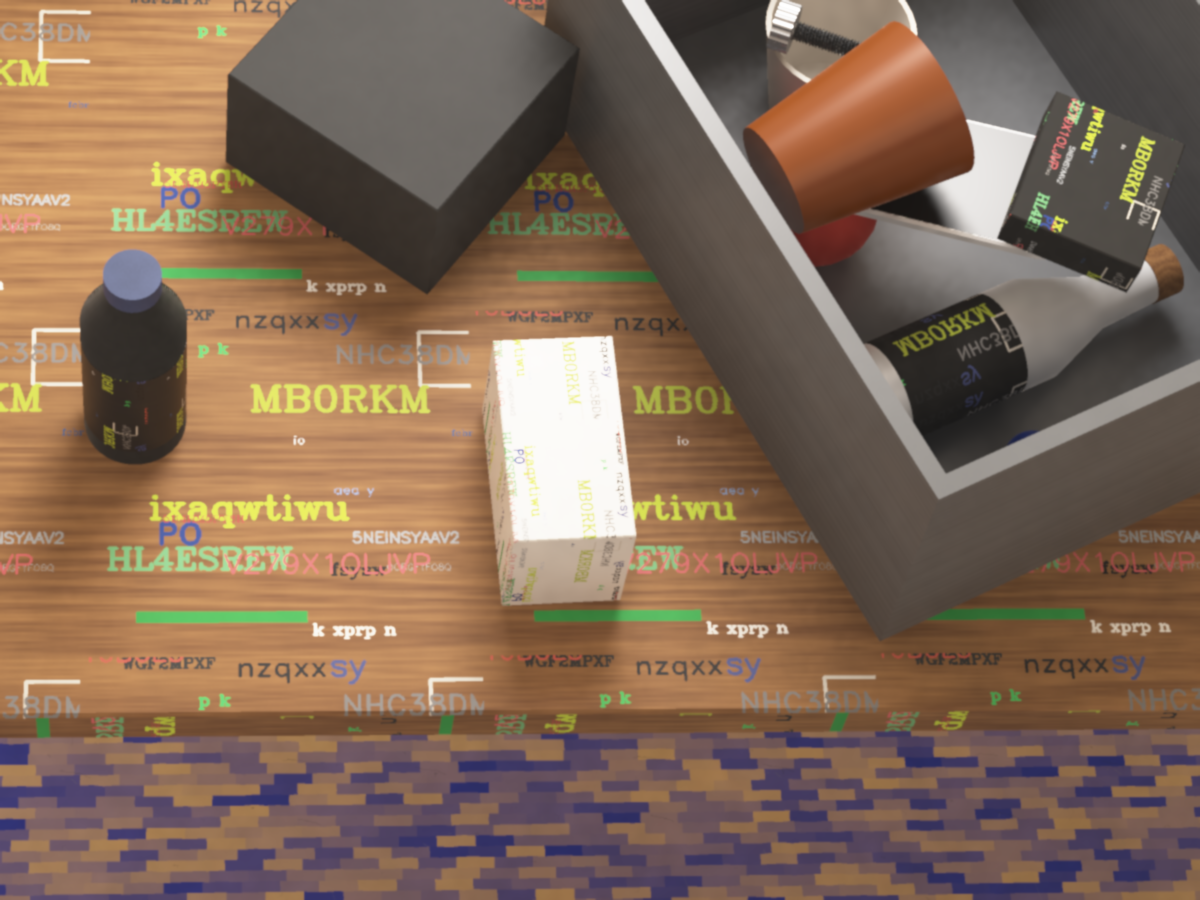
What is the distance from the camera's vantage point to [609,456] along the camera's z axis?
74.20 inches

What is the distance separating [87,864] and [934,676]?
997 millimetres

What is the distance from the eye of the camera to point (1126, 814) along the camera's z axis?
2.836 metres

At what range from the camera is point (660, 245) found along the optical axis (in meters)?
2.004

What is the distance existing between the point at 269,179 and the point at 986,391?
16.61 inches

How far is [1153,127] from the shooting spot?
205.0cm

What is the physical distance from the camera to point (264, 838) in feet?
9.021

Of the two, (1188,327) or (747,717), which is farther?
(1188,327)

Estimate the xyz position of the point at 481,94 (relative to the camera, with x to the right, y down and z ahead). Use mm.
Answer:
(-65, -196, 1969)

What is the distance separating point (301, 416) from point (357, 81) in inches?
7.37

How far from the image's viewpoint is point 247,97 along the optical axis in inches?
77.32

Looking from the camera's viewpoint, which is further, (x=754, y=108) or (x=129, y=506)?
(x=754, y=108)

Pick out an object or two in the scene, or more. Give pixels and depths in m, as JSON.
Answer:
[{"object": "bolt", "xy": [804, 33], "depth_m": 2.000}]

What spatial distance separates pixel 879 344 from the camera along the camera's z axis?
6.430 ft

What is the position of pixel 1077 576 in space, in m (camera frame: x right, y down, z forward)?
(0.264, 0.070, 1.970)

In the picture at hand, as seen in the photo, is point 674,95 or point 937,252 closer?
point 674,95

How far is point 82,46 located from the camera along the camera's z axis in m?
2.064

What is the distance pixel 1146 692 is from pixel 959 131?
1.068 feet
